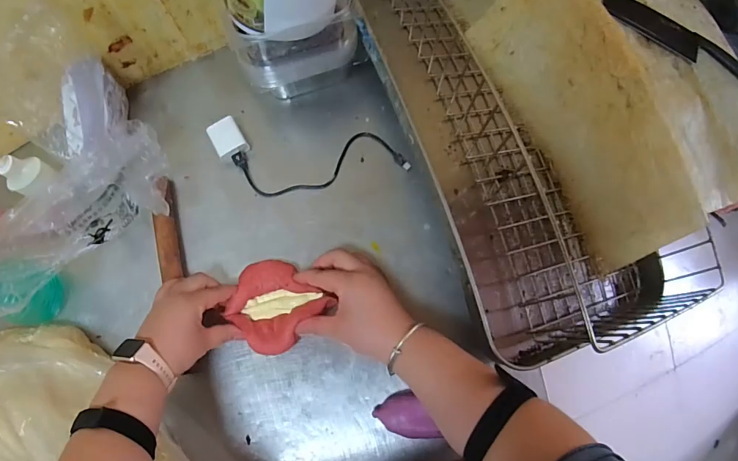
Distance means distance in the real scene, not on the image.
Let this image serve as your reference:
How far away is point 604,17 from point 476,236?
12.55 inches

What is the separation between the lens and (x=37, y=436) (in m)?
0.343

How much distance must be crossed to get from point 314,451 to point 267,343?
130 mm

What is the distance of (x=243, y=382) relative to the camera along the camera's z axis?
1.511ft

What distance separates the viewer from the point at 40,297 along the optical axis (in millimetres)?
449

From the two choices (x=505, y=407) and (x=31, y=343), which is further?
(x=31, y=343)

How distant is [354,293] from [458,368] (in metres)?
0.119

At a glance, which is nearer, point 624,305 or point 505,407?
point 505,407

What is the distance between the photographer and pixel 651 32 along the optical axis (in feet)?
1.866

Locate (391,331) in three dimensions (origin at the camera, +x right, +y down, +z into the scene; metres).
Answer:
(0.022, 0.092, 0.408)

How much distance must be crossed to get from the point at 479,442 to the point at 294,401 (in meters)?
0.214

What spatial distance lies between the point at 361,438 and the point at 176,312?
0.238m

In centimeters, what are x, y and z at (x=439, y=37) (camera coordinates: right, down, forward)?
(10.0, -25.3, 55.0)

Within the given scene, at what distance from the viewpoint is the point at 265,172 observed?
529 mm

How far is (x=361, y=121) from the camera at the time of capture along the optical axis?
21.56 inches

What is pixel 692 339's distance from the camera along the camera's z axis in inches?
50.61

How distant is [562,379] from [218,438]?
1285mm

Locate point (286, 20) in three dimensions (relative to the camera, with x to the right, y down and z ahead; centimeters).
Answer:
(-7.2, -21.2, 41.2)

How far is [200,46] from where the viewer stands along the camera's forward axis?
0.556 metres

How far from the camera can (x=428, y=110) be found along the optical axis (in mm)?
513
